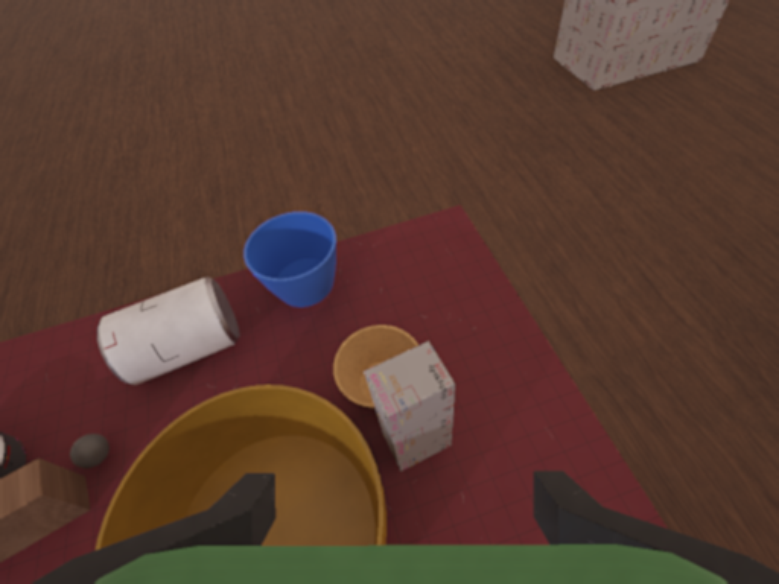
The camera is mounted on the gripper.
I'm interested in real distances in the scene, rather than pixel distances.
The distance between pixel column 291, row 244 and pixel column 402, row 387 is 11.1 inches.
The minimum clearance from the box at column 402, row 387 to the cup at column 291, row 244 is 6.0 inches.
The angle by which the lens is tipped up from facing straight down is 37°.
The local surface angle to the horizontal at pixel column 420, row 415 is 90°.
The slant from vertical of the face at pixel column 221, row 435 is 11°.
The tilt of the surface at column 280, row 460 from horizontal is 0°.
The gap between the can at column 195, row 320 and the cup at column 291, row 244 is 1.5 inches.
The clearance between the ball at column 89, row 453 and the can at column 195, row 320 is 2.0 inches.
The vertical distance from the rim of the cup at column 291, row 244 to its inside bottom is 2.4 inches.
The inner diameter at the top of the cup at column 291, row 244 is 3.6 inches.
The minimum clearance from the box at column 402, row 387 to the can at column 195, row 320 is 6.8 inches.
